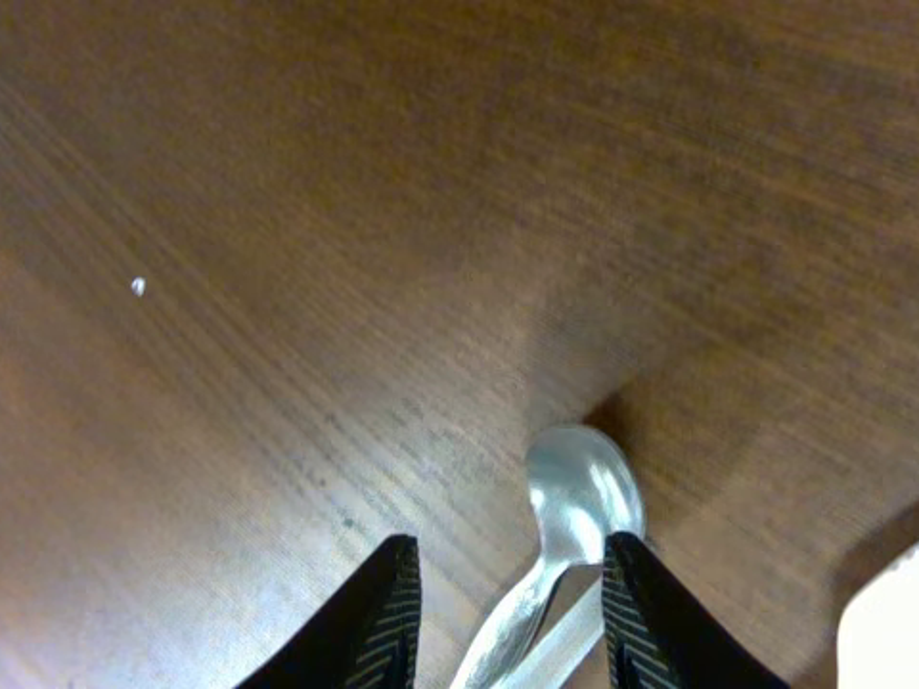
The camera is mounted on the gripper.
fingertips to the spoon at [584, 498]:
1.3 in.
